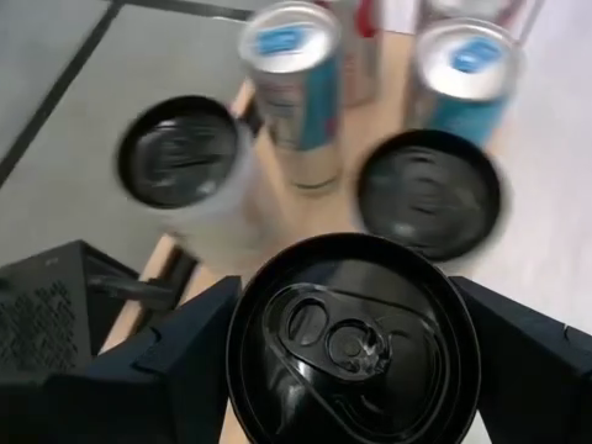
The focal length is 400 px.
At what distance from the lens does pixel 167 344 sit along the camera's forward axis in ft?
0.223

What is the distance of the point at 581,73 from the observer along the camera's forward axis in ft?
1.272

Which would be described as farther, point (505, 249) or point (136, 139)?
point (505, 249)

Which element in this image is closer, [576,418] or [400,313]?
[576,418]

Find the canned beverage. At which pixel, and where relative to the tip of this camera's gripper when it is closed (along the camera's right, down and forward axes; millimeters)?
(350, 349), offset (-2, 7, -25)

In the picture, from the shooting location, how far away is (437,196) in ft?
0.481

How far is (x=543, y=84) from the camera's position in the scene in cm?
39.0

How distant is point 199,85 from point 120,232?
2.130ft

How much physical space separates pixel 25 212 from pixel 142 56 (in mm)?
786

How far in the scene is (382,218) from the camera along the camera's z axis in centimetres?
14.6

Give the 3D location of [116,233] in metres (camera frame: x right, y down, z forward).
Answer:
(-0.611, 0.040, 1.378)

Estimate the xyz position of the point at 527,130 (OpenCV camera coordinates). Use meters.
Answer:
(0.220, -0.087, 0.371)

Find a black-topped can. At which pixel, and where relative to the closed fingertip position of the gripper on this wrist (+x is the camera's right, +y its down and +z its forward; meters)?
(428,195), offset (0.036, -0.030, 0.038)

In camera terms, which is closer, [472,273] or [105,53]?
[472,273]

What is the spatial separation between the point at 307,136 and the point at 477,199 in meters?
0.134

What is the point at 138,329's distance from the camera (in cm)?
32.2

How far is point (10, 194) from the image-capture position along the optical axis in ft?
5.007

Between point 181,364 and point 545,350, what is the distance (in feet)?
0.200

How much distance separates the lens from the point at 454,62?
7.57 inches
